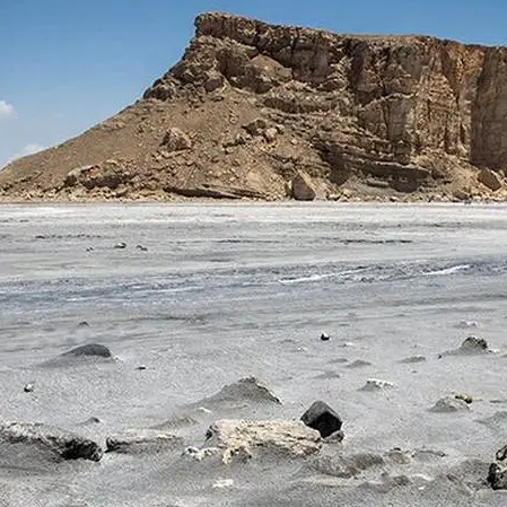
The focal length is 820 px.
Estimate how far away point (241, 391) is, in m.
3.83
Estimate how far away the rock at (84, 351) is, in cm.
485.9
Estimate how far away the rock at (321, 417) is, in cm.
327.1
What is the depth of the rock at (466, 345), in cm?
513.3
